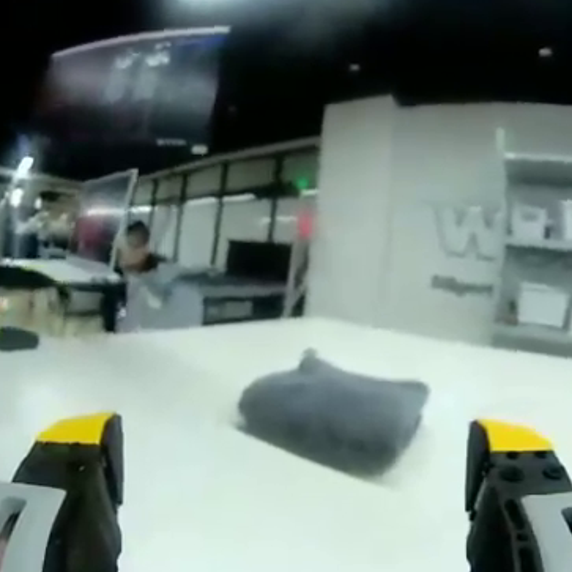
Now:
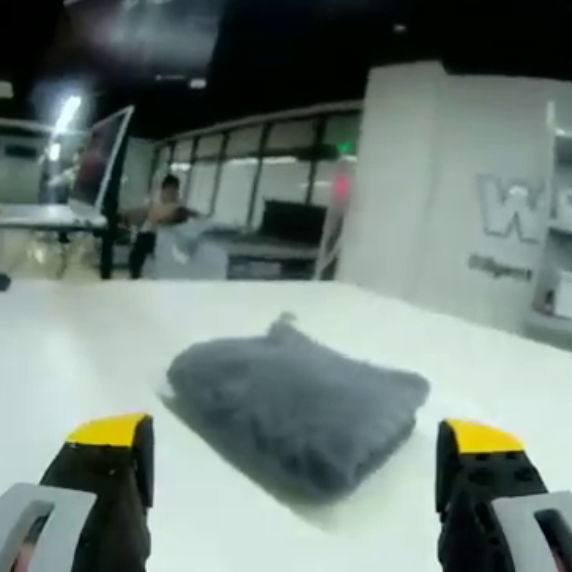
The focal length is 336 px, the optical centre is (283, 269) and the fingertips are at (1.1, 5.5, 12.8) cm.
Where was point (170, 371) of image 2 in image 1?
[241, 403]
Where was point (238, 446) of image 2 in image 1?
[319, 448]
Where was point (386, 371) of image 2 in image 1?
[397, 381]
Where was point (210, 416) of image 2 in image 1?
[287, 430]
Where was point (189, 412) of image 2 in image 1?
[265, 430]
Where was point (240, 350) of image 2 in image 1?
[289, 379]
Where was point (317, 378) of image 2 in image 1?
[351, 391]
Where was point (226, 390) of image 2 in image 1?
[293, 407]
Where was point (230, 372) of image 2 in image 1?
[294, 393]
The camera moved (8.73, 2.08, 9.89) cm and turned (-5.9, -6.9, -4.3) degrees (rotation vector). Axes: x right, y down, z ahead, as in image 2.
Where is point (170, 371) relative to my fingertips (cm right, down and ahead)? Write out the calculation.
In image 1: (241, 403)
Lens distortion: small
With the camera's turn undone = (241, 403) rotated by (5.9, 6.9, 4.3) degrees = (274, 361)
Parallax in x = 274 - 170 = 104 px
Pixels from centre = 274 - 283 = -9 px
Depth = (focal length * move right - pixels from centre * move ahead) / parallax = (336 * 8.73 - (-9) * 9.89) / 104 = (2933.28 - (-89.01)) / 104 = 3022.29 / 104 = 29.1 cm
Right of the camera ≈ -10.5 cm
Down from the camera ≈ 9.5 cm
From the fingertips = (right, down, depth) - fingertips = (-10.5, 9.5, 29.1) - (1.1, 5.5, 12.8) = (-11.6, 4.0, 16.3) cm
Is that point where the fingertips would close? no
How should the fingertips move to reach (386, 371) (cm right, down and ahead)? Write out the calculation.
In image 1: (397, 381)
Lens distortion: too large to triangulate
Estimated depth ≈ 30.8 cm
Right of the camera ≈ 10.1 cm
Down from the camera ≈ 10.0 cm
From the fingertips = (right, down, depth) - fingertips = (10.1, 10.0, 30.8) - (1.1, 5.5, 12.8) = (9.0, 4.5, 18.0) cm
Is that point where the fingertips would close? no
